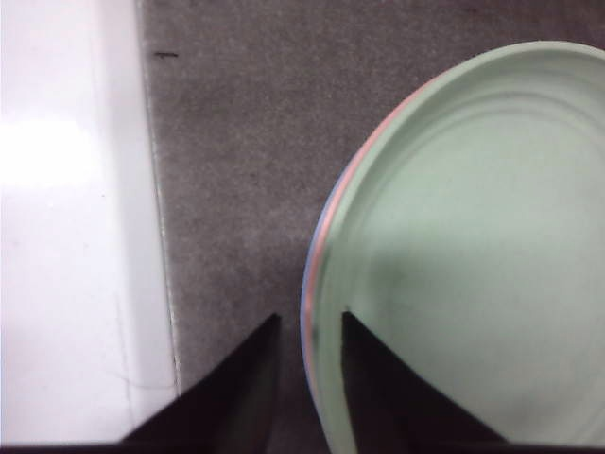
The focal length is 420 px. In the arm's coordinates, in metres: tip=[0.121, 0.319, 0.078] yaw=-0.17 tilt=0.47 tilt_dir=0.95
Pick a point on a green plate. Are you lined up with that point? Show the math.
Green plate: at (458, 240)
Going straight down, the gripper lands at: (298, 316)
Gap right in the image ~ 0.068 m
Gap up in the image ~ 0.027 m
Image right, in the arm's axes = (cos(yaw), sin(yaw)) = (cos(-0.17), sin(-0.17)) = (0.986, -0.169)
Image up, in the arm's axes = (-sin(yaw), cos(yaw)) = (0.169, 0.986)
Move = gap right * image right + gap up * image up = 0.068 * (0.986, -0.169) + 0.027 * (0.169, 0.986) = (0.072, 0.015) m
Goal = tip + move = (0.121, 0.319) + (0.072, 0.015) = (0.193, 0.334) m
Distance to move = sqrt(0.072**2 + 0.015**2) = 0.074 m
Lined up (within 0.02 m)? 0.074 >= 0.02, so no
